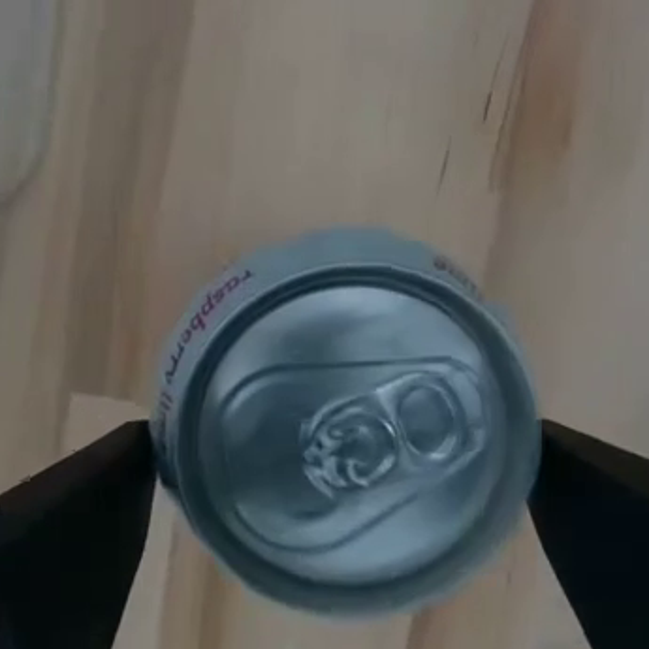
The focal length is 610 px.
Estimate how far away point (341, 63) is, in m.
0.200
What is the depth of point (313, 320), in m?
0.089
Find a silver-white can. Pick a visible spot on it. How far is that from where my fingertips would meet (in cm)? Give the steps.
Where the fingertips would meet: at (331, 451), depth ≈ 11.0 cm
Silver-white can: at (343, 424), depth ≈ 9.0 cm
Forward = object depth - fingertip depth = 9.0 - 11.0 = -2.0 cm
Right of the fingertips ≈ 0.0 cm
Down from the fingertips ≈ -0.7 cm
Straight-line distance = √(forward² + right² + down²) = √((-2.0)² + 0.0² + (-0.7)²) = 2.1 cm
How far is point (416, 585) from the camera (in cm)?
9.4
